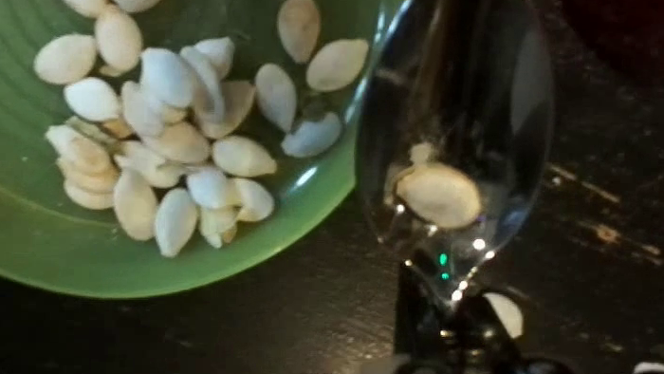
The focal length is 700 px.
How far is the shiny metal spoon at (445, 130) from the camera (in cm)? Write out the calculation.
Actual span ≈ 3.9 cm
Opposite edges: (362, 110), (545, 156)
Span in pixels = √((545 - 362)² + (156 - 110)²) = 189 px
Distance from the camera = focal length · actual span / span in pixels = 700 · 3.9 / 189 = 14.4 cm
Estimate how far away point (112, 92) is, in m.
0.207
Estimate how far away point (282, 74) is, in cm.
20.6
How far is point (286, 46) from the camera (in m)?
0.204
